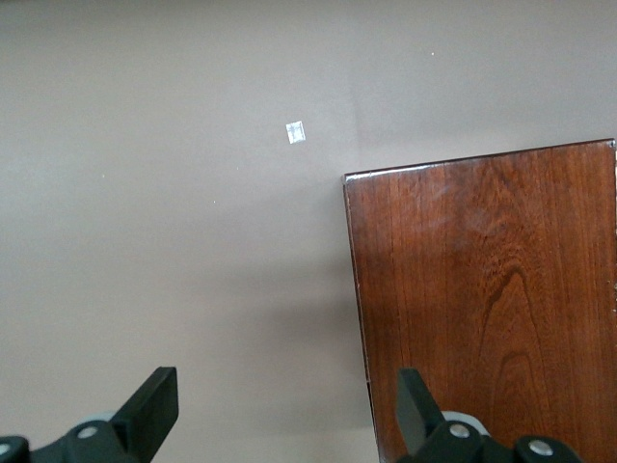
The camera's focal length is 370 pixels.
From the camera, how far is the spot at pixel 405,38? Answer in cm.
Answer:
It's 53.5 centimetres away.
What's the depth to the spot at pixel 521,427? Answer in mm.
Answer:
Looks like 393 millimetres.
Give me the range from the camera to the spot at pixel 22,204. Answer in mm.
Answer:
I'd say 595 millimetres.
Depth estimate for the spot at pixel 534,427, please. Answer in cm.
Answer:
39.3 centimetres.
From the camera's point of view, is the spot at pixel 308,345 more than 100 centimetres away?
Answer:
No
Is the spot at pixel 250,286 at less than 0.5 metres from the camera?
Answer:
No
